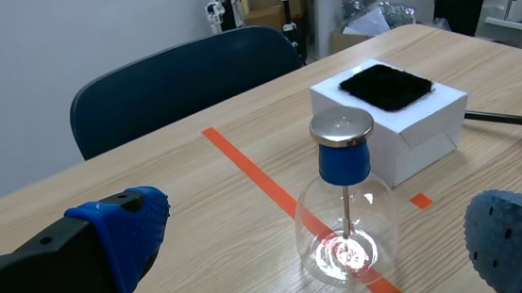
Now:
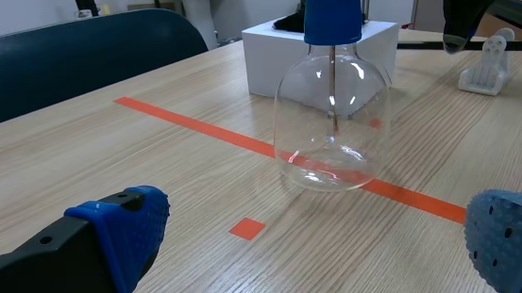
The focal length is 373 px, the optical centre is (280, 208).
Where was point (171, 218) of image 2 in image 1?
[209, 280]
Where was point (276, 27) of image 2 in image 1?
[341, 87]
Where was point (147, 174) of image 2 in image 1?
[204, 229]
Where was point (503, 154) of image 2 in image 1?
out of view
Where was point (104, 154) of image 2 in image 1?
[180, 198]
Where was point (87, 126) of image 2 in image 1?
[176, 161]
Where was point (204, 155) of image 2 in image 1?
[252, 215]
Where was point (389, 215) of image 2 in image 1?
out of view
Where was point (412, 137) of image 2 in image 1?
[444, 227]
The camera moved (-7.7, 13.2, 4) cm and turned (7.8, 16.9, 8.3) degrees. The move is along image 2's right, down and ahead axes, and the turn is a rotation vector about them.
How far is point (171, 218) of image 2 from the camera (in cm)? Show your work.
Same point in image 1: (209, 280)
Lens distortion: small
Without the rotation = (209, 280) rotated by (-7.8, -16.9, -8.3) degrees = (96, 365)
Shift in y = 365 - 218 = 147 px
Pixels from centre = 365 - 208 = 157 px
Depth = (focal length * move down - pixels from centre * move ahead) / shift = (373 * 13.2 - 157 * 4) / 147 = (4923.6 - 628) / 147 = 4295.6 / 147 = 29.2 cm
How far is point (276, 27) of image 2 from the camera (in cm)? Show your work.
Same point in image 1: (341, 87)
Lens distortion: small
Without the rotation = (341, 87) rotated by (-7.8, -16.9, -8.3) degrees = (216, 142)
Shift in y = 142 - 27 = 115 px
Pixels from centre = 142 - 208 = -66 px
Depth = (focal length * move down - pixels from centre * move ahead) / shift = (373 * 13.2 - (-66) * 4) / 115 = (4923.6 - (-264)) / 115 = 5187.6 / 115 = 45.1 cm
